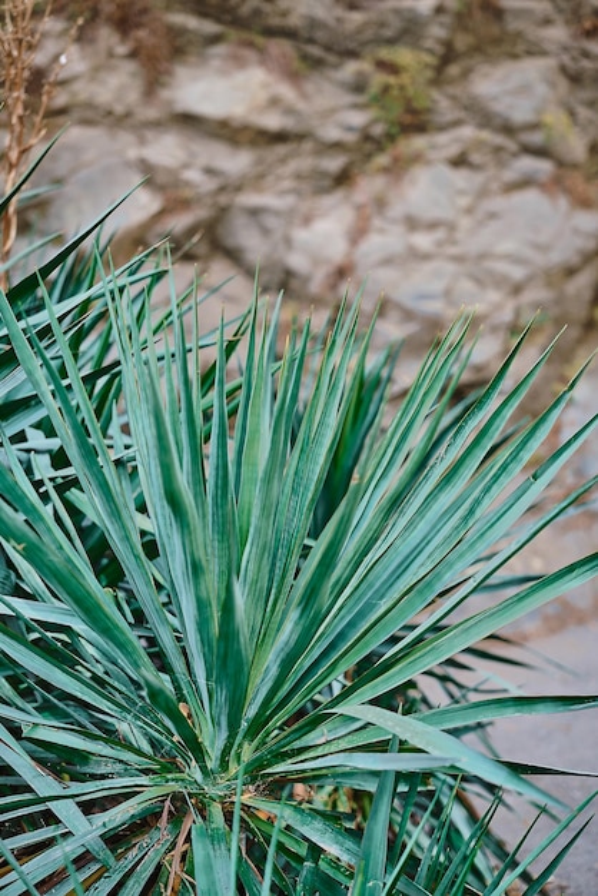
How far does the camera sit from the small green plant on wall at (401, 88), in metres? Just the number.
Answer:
3.245
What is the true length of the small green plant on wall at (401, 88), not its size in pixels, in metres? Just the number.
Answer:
0.242
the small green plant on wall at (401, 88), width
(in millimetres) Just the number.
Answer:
162
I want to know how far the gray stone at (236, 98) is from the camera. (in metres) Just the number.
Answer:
3.143
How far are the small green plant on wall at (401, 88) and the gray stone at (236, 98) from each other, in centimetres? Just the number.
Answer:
44.4
